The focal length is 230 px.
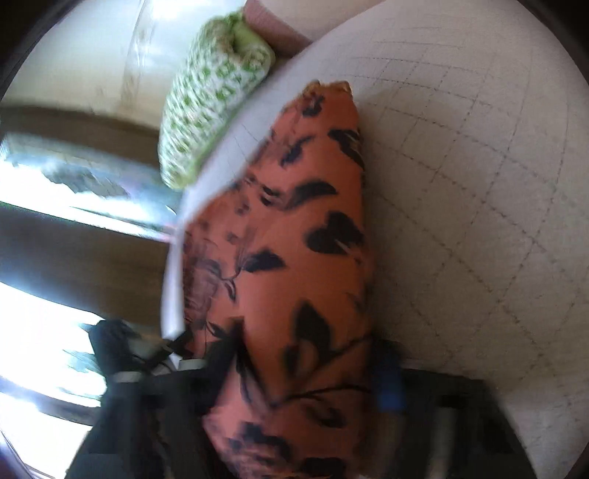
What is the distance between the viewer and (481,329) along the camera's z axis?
7.8 centimetres

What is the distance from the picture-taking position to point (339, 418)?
79 mm

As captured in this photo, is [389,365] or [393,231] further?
[393,231]

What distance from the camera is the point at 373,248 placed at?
13.9cm

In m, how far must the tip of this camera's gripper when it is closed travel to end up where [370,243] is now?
0.065

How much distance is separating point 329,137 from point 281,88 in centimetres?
33.0

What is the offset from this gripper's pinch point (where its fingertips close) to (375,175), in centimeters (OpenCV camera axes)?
(5.5, -9.4, 2.1)

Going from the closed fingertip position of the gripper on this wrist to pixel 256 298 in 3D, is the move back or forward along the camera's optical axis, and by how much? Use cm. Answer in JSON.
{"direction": "back", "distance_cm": 2.9}

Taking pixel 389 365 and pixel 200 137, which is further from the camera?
pixel 200 137

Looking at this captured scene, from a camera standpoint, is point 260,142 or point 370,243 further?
point 260,142

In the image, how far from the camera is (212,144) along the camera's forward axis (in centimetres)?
56.2

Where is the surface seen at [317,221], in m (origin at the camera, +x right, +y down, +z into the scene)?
(0.009, -0.015, 0.104)

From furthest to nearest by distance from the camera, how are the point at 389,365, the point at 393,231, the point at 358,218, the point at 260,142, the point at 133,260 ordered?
the point at 133,260 > the point at 260,142 > the point at 393,231 > the point at 358,218 > the point at 389,365

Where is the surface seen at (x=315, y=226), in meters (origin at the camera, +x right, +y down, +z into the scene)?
(0.008, -0.013, 0.103)

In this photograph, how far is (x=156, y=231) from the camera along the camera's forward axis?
97.8 centimetres

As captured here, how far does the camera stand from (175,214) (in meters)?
1.054

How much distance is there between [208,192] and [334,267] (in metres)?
0.458

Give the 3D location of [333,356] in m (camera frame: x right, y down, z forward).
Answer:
(0.014, 0.041, 0.085)

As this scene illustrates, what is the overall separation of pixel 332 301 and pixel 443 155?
0.114 meters

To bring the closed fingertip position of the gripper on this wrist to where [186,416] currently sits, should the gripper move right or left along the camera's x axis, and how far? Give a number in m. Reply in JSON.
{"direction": "left", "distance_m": 0.035}

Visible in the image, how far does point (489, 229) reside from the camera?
85 mm

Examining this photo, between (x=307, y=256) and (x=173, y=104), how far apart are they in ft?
2.183

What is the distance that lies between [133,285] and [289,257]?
43.43 inches

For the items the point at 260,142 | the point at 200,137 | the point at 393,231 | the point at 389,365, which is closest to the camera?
the point at 389,365

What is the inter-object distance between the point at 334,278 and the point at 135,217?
1.166m

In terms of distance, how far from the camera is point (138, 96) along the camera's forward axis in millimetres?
741

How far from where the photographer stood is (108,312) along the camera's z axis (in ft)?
2.505
